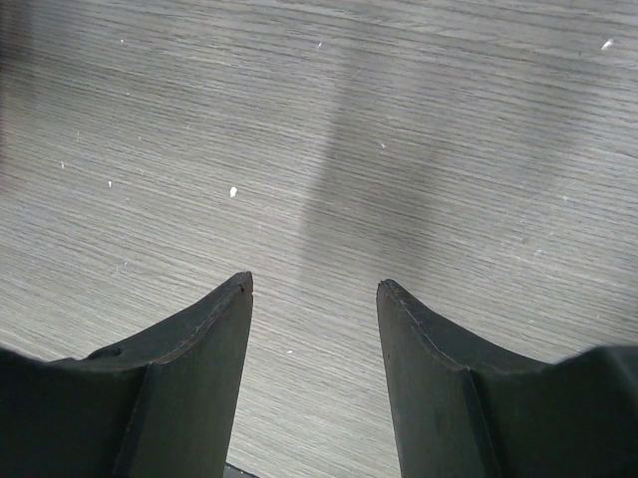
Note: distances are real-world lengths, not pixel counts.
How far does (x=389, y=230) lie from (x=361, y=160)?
3.6 cm

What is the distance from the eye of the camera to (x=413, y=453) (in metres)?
0.09

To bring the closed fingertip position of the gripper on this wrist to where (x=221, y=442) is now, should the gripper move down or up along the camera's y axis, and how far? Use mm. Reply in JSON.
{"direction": "down", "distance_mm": 38}

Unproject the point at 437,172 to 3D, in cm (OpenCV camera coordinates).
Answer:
(5.3, -3.0, 17.6)

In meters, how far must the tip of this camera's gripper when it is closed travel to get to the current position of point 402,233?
0.06

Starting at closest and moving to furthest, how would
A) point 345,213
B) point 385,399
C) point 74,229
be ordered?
point 345,213, point 385,399, point 74,229

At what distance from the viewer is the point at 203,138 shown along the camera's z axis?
203mm

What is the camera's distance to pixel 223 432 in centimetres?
10.9

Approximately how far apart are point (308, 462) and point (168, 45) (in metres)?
0.26

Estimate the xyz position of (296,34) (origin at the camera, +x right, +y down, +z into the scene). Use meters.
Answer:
(-0.011, -0.092, 0.175)

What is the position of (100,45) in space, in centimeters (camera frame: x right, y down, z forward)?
(-11.6, -10.2, 20.3)

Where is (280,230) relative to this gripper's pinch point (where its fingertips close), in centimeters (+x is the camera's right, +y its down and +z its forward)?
(-1.8, -2.2, 5.6)

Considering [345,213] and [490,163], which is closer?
[490,163]

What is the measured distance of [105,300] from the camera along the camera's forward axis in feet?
0.84

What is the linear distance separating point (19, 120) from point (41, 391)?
25.7cm

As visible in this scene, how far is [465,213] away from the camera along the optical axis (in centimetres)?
17.8

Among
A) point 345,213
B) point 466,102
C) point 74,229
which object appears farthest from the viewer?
point 74,229

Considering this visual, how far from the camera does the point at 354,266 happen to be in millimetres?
200

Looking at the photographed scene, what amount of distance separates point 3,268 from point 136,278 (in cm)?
11.4

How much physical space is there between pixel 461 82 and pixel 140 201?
180 millimetres

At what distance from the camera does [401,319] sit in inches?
4.17

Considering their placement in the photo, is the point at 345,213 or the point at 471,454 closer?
the point at 471,454

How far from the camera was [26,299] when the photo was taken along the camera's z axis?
0.907ft

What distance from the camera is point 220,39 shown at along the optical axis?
0.18 meters

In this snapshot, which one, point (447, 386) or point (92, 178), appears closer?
point (447, 386)

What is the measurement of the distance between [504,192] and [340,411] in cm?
15.2

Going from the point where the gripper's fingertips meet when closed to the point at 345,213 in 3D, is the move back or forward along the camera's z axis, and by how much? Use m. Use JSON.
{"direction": "forward", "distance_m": 0.044}
